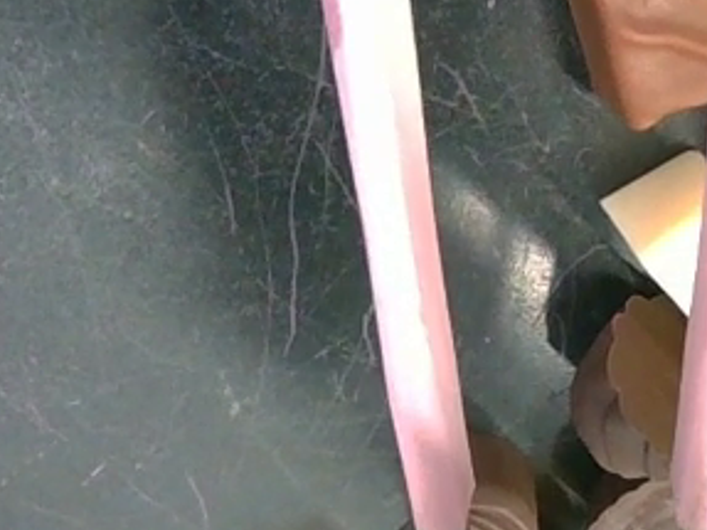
At what distance from the camera does the point at [262, 119] appear, in cm? A rough figure will do. Leave out the unit. Answer: 15
How far does the point at [577, 57] sit from the point at [306, 193], in cm? A rough figure will do. Leave out the unit. Answer: 4
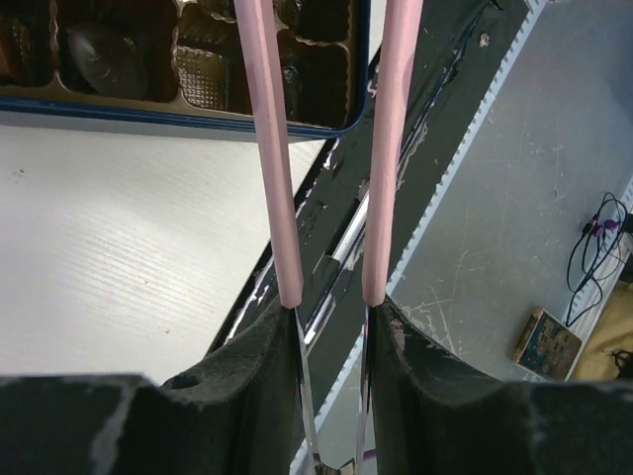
At what distance from the camera does the point at [203, 238] appear, in cm? A rough figure will do. Leave out the unit. Answer: 28
How far does the point at [146, 269] sit from the point at [203, 238], in cm? A rough figure will do. Leave out the unit. Answer: 4
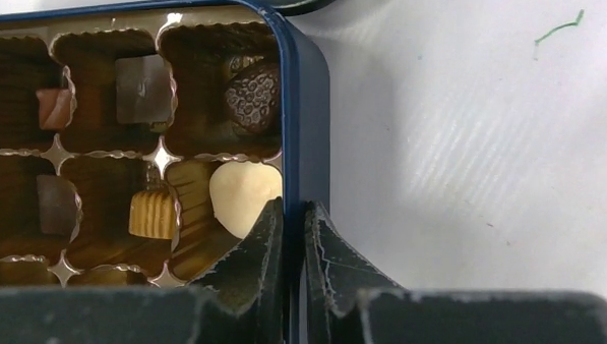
At what distance from the camera does the point at [238, 29] appear, in cm? A rough figure will do. Leave out the unit. Answer: 14
How far does the point at [183, 29] sit from the point at [238, 29], in cm? A rough figure will do. Leave out the unit. Answer: 2
